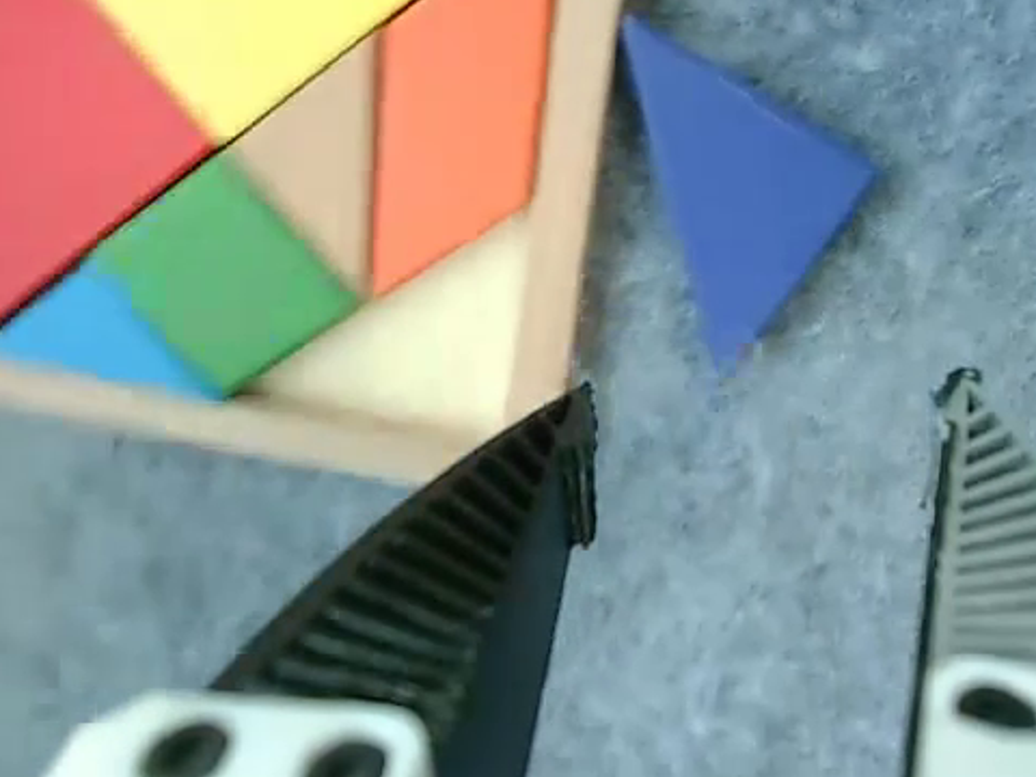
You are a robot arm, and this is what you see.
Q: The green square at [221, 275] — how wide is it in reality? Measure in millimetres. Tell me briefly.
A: Width-wise, the green square at [221, 275] comes in at 33 millimetres.
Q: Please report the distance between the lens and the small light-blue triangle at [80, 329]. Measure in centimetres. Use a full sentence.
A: Relative to the camera, the small light-blue triangle at [80, 329] sits at a depth of 17.9 centimetres.
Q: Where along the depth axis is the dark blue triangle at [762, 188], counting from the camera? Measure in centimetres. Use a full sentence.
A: The dark blue triangle at [762, 188] sits 15.5 centimetres from the camera.
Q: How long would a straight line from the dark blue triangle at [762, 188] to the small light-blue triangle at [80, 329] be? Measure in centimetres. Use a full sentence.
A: The dark blue triangle at [762, 188] and the small light-blue triangle at [80, 329] are 12.6 centimetres apart.
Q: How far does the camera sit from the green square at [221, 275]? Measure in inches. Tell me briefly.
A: The depth of the green square at [221, 275] is 6.7 inches.
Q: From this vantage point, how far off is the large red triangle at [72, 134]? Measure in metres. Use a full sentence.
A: Relative to the camera, the large red triangle at [72, 134] sits at a depth of 0.163 metres.
